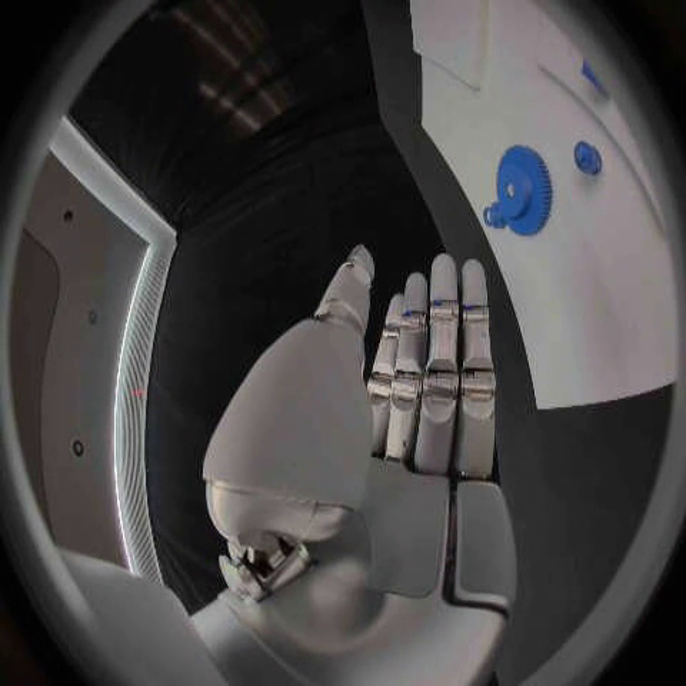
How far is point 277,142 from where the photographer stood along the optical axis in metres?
0.960

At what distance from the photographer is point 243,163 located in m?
1.008

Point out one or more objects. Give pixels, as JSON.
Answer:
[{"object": "gear", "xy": [522, 185]}]

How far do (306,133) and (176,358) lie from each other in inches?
56.05

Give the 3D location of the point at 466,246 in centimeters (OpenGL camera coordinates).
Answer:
(17.9, 11.8, -24.9)

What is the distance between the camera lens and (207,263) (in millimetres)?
1039

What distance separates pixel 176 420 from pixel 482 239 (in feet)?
4.977

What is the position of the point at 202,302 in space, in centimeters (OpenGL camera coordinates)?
(-88.2, 20.5, -99.6)

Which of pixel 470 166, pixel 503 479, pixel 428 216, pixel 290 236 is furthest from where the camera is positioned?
pixel 290 236

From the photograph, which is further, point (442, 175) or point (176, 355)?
point (176, 355)

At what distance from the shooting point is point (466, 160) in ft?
0.563

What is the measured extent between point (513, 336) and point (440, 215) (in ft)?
0.699

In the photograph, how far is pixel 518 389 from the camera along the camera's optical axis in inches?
7.66

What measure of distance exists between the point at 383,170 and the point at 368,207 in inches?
8.81

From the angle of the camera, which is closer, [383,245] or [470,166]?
[470,166]

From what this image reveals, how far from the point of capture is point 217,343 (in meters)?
0.915

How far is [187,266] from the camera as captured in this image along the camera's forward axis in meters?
1.102

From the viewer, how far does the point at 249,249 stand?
3.147 feet
